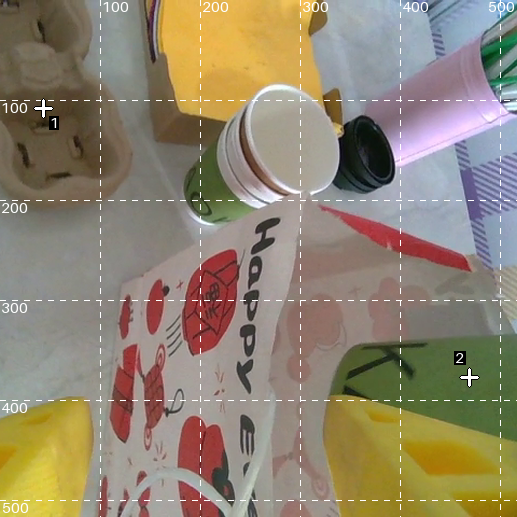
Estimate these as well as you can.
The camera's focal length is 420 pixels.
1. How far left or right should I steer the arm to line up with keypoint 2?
right 0.087 meters
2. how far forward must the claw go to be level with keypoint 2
approximately 0.039 meters
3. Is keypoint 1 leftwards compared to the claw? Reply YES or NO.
YES
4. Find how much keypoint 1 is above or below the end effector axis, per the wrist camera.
up 0.033 meters
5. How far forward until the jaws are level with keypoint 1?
approximately 0.292 meters
